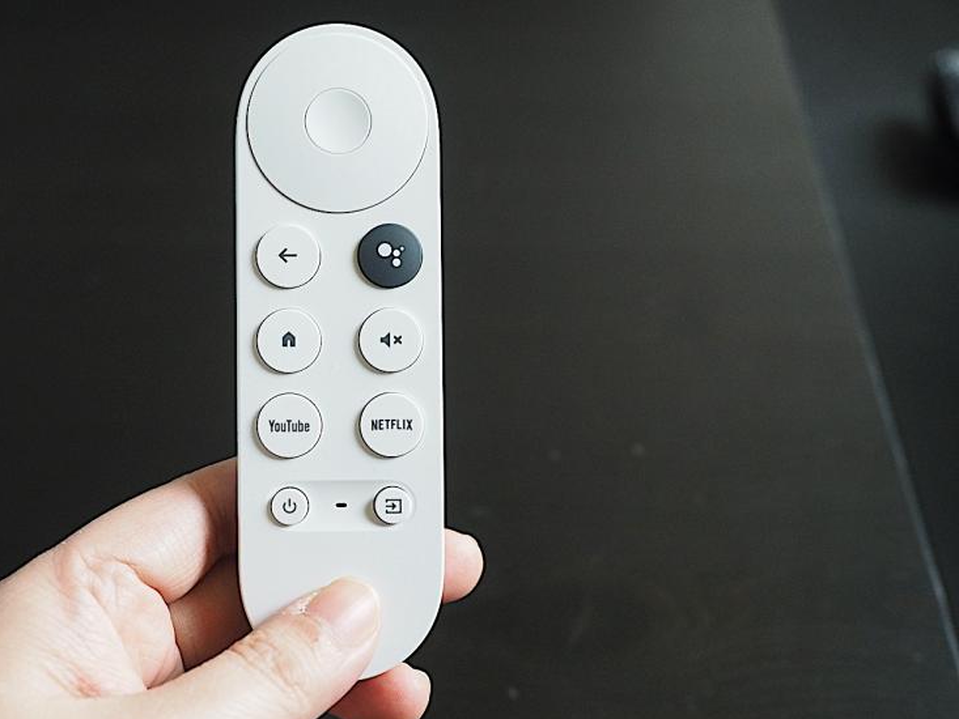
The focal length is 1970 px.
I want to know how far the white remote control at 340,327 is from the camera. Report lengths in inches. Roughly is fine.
15 inches
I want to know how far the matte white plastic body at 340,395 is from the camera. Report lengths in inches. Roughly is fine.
14 inches
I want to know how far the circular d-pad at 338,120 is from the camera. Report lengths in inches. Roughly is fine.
15 inches
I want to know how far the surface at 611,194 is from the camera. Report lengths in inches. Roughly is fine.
20 inches
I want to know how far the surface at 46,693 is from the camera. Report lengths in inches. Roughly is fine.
13 inches
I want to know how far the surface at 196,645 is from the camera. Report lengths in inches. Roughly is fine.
15 inches
